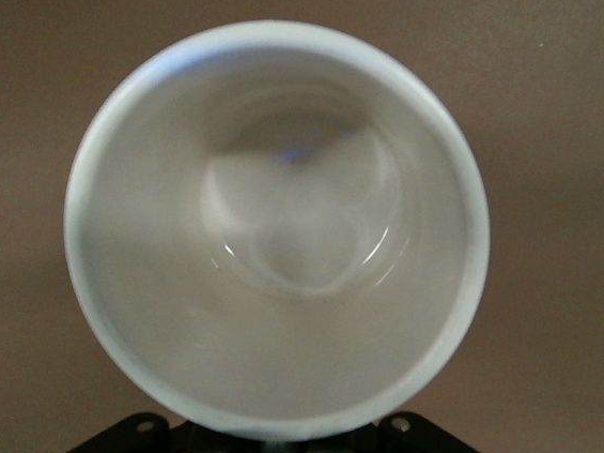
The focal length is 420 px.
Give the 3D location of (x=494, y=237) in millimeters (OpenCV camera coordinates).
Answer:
(107, 6, 227)

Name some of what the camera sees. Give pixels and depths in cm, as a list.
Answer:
- white mug (276, 227): 18.4 cm

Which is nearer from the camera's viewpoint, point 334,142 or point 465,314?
point 465,314

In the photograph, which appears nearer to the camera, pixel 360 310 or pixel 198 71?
pixel 198 71

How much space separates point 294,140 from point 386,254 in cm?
6.2

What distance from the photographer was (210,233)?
17.6 cm

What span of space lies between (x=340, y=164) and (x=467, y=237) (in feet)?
0.251

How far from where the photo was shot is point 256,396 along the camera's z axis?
11.8cm

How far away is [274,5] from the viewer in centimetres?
21.5

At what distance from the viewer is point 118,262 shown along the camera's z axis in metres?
0.119

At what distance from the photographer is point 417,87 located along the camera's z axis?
4.64 inches

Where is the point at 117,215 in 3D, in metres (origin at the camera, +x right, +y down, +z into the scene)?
(-0.052, -0.003, 0.119)

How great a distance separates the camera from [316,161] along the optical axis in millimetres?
178

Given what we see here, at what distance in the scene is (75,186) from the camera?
104mm

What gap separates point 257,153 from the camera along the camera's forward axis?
0.586ft

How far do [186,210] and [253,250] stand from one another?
0.037m

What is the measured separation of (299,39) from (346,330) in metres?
0.099

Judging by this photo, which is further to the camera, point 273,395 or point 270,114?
point 270,114
